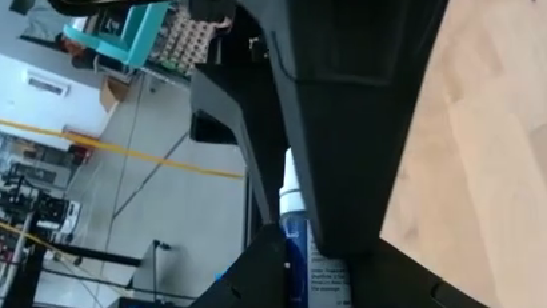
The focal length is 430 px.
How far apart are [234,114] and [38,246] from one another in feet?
9.850

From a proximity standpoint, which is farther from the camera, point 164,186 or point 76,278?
point 164,186

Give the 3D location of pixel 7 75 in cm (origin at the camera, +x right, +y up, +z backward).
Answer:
(-302.1, 89.3, -489.0)

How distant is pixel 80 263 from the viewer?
3.197m

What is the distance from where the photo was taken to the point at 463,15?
347 millimetres

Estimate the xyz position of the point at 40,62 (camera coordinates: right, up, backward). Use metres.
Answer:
(-2.638, 1.042, -4.892)

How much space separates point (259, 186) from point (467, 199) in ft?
0.707

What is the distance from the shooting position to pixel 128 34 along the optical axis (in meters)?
0.406

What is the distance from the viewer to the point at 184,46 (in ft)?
1.395

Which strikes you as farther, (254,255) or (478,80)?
(478,80)

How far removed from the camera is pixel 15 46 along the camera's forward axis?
4.752 m

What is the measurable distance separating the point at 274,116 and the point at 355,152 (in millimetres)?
52

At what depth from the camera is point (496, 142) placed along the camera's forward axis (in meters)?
0.285

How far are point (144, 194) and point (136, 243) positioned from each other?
0.507 meters

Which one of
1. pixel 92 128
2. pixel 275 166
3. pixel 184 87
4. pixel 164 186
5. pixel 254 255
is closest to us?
pixel 254 255

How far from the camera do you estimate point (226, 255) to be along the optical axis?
7.853ft

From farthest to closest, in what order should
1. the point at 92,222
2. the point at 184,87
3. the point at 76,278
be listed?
the point at 92,222, the point at 76,278, the point at 184,87

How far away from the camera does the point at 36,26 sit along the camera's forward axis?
15.932 ft

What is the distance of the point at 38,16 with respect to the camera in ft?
15.867

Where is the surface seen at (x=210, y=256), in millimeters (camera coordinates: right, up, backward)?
(-376, -610, -2550)

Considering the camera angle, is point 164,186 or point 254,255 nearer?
point 254,255

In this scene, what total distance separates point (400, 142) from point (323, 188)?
0.020 metres

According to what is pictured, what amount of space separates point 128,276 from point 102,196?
1886mm
